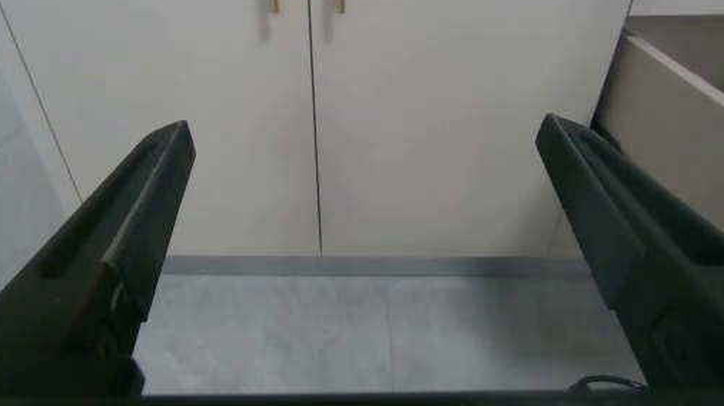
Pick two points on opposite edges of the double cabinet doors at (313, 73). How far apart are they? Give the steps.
True size ≈ 80.6 cm
Edge pixels: (29, 73), (604, 73)
Size in pixels = 604 − 29 = 575 px
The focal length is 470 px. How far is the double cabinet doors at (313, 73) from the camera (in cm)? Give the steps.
Distance from the camera = focal length × true size ÷ size in pixels = 470 × 80.6 ÷ 575 = 65.9 cm
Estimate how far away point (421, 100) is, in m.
0.676
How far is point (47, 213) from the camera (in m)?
0.748
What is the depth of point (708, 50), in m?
0.662
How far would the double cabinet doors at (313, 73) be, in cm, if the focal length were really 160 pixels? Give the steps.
Distance from the camera = focal length × true size ÷ size in pixels = 160 × 80.6 ÷ 575 = 22.4 cm
